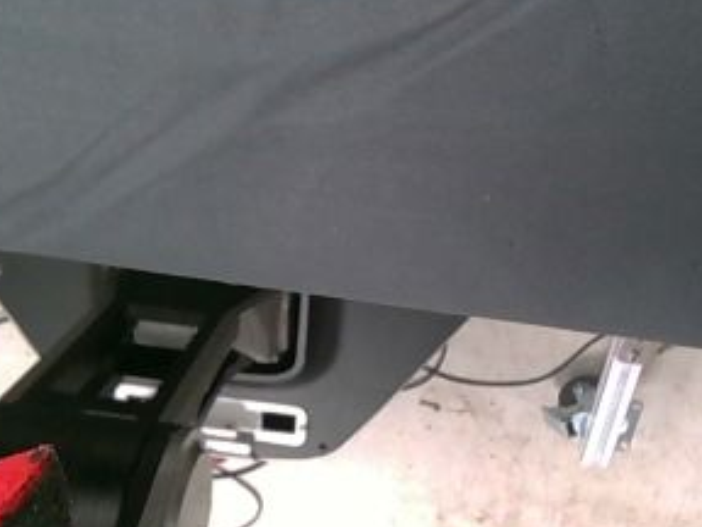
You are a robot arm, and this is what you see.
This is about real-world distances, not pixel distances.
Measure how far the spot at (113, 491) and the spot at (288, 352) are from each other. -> ~438 mm
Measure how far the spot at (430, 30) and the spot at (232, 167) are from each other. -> ~64 mm
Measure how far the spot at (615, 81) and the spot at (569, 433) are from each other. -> ~1079 mm
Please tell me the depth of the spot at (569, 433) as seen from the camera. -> ~1243 mm
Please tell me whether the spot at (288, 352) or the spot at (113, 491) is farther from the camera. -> the spot at (288, 352)
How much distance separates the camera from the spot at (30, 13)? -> ~232 mm
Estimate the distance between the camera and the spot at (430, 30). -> ~223 mm
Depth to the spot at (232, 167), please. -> ~249 mm
